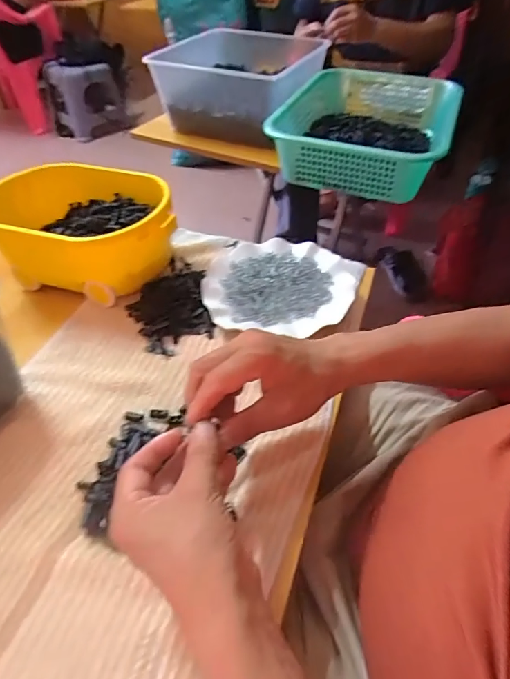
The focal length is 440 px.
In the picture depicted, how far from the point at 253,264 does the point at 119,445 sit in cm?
28.2

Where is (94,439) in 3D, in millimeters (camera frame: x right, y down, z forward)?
(-152, 94, 430)

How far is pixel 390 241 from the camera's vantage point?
4.900 feet

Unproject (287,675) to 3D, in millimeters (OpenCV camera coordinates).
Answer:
(18, 184, 248)

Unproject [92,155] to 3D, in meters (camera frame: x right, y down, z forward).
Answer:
(-0.847, -0.968, 2.314)

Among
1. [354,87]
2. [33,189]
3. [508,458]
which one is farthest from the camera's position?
[354,87]

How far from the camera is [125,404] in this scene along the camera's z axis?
0.45 meters

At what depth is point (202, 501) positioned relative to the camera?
277 mm

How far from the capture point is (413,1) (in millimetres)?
1203

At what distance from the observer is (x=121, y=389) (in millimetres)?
464

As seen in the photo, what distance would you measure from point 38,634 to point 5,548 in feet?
0.23

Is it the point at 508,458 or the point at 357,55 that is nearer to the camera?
the point at 508,458

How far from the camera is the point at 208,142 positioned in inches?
34.96

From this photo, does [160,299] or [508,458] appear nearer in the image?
[508,458]

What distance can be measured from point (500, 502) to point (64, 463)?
0.36 metres

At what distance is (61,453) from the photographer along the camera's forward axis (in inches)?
16.64

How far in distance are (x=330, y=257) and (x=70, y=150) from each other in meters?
2.14

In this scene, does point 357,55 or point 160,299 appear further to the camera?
point 357,55

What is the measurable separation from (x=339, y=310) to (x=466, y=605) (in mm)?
319

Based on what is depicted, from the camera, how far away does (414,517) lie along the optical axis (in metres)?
0.31

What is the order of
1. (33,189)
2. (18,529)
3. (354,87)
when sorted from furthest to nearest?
(354,87) → (33,189) → (18,529)

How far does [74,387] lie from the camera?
1.545 ft

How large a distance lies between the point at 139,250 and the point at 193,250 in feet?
0.41
